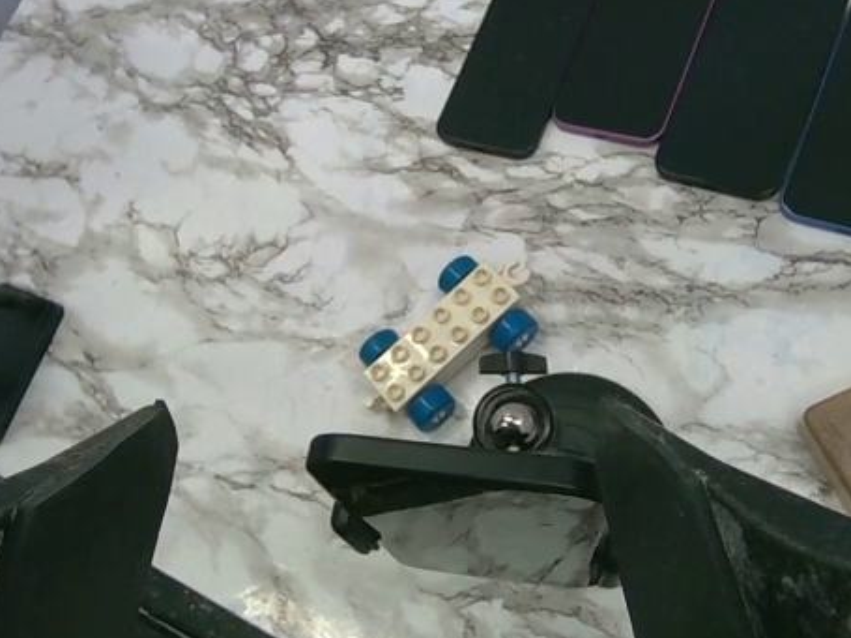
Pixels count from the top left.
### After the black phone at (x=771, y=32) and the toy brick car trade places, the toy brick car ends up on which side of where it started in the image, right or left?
Right

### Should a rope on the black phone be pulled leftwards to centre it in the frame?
Yes

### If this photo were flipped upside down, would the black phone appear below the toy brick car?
Yes

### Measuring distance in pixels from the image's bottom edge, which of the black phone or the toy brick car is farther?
The black phone

